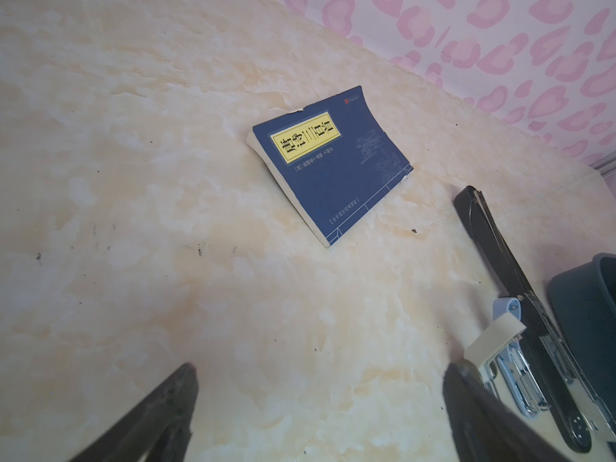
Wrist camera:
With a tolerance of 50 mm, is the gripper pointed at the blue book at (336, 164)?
Yes.
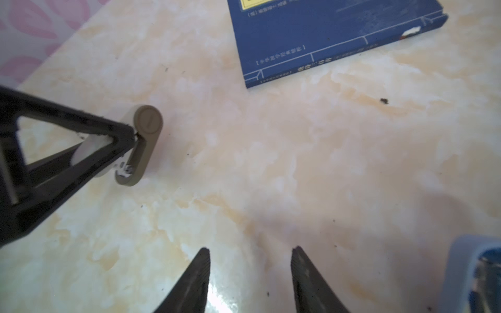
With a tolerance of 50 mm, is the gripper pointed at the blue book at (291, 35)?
No.
